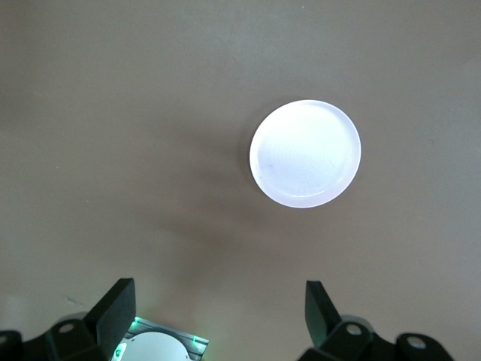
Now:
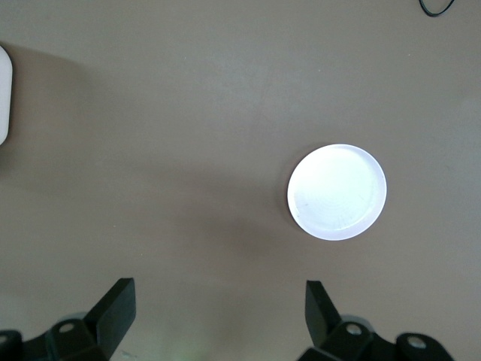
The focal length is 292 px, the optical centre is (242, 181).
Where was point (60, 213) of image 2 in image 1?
out of view
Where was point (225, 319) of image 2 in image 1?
[175, 276]
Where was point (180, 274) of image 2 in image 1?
[129, 226]
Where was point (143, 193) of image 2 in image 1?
[90, 134]
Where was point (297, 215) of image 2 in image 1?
[259, 176]
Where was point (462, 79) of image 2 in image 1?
[468, 38]
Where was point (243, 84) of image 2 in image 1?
[210, 14]
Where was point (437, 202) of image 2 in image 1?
[413, 178]
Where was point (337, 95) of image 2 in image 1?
[319, 41]
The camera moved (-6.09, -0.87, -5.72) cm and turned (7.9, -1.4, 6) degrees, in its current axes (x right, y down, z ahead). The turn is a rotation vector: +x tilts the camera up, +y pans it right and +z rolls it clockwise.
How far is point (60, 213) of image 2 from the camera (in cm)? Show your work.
Match in image 1: out of view, so can't triangulate
Depth ≈ 57.8 cm
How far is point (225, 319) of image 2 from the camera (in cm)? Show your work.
Match in image 1: (175, 276)
Lens distortion: small
Without the rotation = (175, 276) rotated by (-7.9, 1.4, -6) degrees = (192, 329)
Disparity in x = 192 - 225 = -33 px
Pixels from centre = 192 - 242 = -50 px
Depth = (focal length * move right - pixels from centre * move ahead) / disparity = (292 * (-6.09) - (-50) * (-5.72)) / (-33) = (-1778.28 - 286) / (-33) = -2064.28 / (-33) = 62.6 cm
